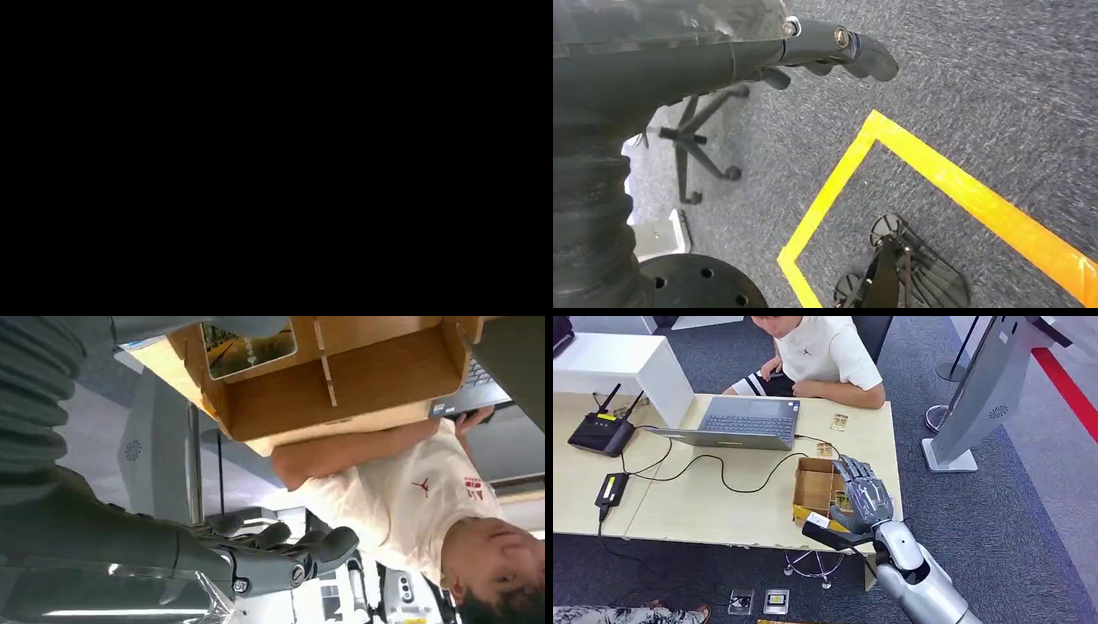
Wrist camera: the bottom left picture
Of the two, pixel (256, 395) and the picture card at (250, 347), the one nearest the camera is the picture card at (250, 347).
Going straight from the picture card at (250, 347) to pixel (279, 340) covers 1.8 cm.
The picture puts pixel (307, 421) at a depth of 27.3 cm.
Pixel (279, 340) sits 17.6 cm from the camera.
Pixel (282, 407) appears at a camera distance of 28.3 cm.
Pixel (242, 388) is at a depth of 29.9 cm.
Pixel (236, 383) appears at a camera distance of 30.0 cm.
